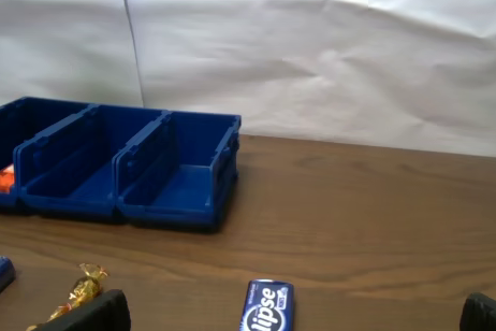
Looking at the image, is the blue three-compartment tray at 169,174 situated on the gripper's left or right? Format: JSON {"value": "left"}
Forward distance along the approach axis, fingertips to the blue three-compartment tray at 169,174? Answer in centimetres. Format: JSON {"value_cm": 33.8}
